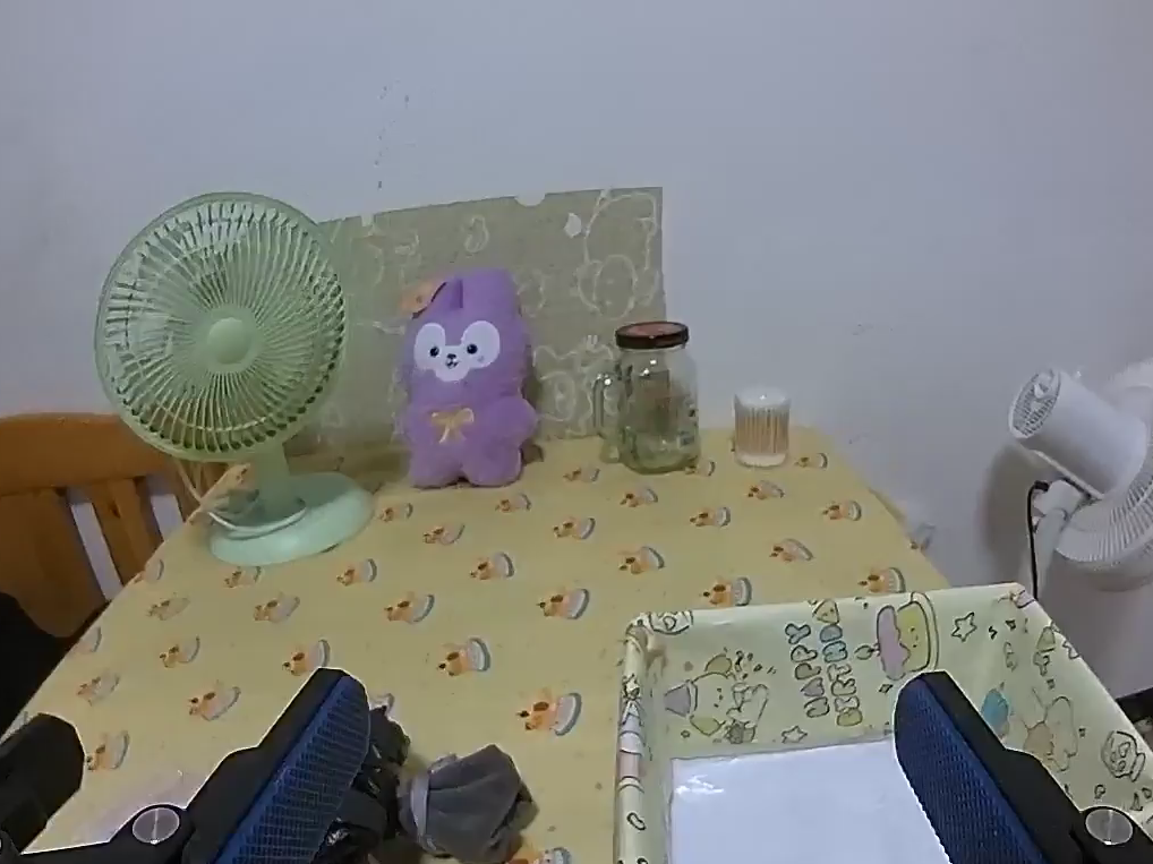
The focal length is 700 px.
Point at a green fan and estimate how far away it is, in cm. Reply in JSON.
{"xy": [223, 310], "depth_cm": 44.6}
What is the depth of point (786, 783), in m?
0.314
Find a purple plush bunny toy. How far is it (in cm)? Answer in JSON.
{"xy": [468, 418], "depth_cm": 66.7}
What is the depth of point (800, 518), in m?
0.594
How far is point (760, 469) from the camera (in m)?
0.691
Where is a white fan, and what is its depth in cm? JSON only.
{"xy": [1142, 448], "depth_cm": 63.2}
